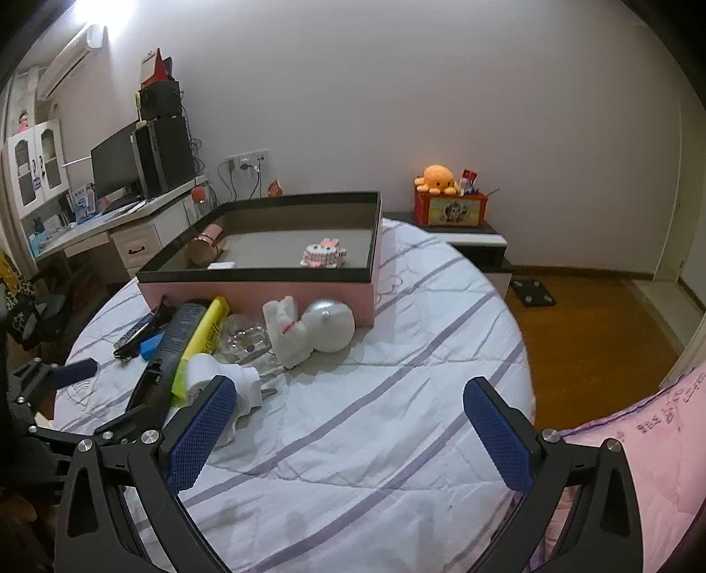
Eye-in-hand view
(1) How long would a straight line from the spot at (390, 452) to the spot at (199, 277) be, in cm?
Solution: Around 22.4 centimeters
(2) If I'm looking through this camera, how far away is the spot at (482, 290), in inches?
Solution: Around 10.5 inches
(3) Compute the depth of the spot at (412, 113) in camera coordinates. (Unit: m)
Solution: Around 1.030 meters
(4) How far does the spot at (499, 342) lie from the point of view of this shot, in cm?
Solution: Around 20.7 centimeters
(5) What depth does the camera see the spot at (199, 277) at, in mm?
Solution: Around 236 millimeters
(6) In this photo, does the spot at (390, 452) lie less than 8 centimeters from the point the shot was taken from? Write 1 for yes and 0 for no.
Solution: 0
